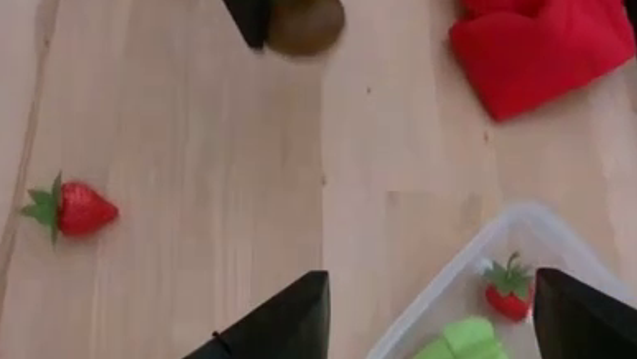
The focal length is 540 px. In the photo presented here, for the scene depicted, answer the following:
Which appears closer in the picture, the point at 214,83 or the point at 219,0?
the point at 214,83

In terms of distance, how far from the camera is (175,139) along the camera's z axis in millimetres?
378

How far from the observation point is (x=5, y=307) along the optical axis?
0.325m

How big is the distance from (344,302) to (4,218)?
0.706ft

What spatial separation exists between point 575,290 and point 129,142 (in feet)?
1.099

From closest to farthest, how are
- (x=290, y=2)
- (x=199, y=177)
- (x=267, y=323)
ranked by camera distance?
(x=267, y=323), (x=290, y=2), (x=199, y=177)

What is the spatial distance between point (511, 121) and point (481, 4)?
3.91 inches

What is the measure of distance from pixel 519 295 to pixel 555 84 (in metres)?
0.178

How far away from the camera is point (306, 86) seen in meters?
0.410

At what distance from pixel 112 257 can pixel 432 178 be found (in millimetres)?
224

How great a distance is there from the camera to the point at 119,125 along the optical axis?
1.234 feet

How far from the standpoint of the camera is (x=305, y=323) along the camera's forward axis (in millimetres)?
82

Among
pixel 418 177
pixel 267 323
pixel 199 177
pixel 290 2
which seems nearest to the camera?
pixel 267 323

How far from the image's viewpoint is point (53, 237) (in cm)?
32.6

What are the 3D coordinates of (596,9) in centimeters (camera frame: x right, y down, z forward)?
(23.6, -14.5, 43.3)

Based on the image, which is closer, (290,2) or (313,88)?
(290,2)

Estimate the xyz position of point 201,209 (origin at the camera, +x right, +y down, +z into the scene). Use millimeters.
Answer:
(-76, 20, 363)

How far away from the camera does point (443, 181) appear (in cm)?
39.7

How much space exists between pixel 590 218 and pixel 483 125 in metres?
0.114

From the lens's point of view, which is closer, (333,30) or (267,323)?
(267,323)

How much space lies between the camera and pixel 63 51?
390 mm

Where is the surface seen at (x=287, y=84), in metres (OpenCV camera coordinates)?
(-0.022, -0.071, 0.408)

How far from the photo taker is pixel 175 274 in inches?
13.58
